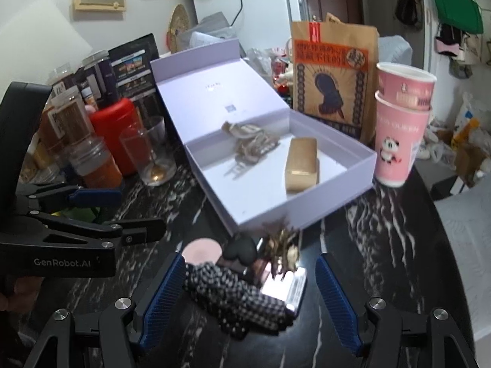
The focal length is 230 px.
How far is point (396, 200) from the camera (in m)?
0.299
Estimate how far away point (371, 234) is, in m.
0.265
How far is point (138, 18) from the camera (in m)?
0.633
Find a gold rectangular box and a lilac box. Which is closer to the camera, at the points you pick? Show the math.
Gold rectangular box: pixel (300, 167), depth ≈ 31.9 cm
Lilac box: pixel (205, 85), depth ≈ 46.7 cm
Compare the depths: 31.9 < 46.7
Closer: gold rectangular box
